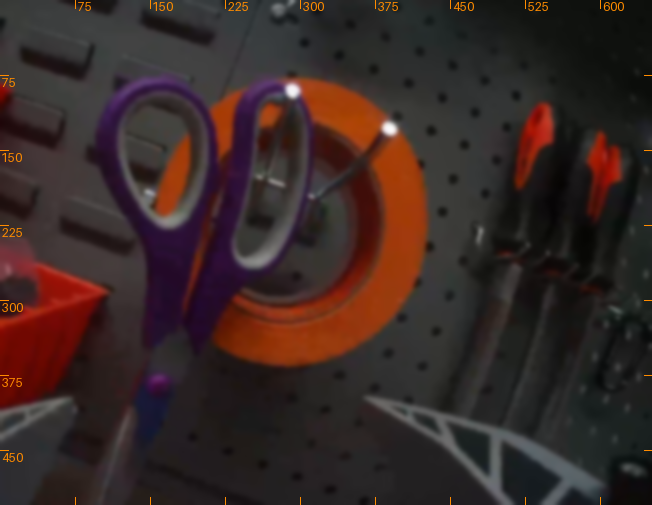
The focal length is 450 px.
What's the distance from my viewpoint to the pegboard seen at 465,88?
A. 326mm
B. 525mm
A
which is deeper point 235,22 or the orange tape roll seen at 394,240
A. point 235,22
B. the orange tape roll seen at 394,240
A
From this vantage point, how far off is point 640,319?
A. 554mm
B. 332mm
B
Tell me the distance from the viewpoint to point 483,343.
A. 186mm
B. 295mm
B
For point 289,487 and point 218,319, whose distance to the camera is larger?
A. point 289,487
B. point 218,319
A
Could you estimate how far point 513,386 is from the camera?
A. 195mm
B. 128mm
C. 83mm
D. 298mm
D
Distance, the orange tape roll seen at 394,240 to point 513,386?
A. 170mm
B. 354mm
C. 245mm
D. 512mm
A
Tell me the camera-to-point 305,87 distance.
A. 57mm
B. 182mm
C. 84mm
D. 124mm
B
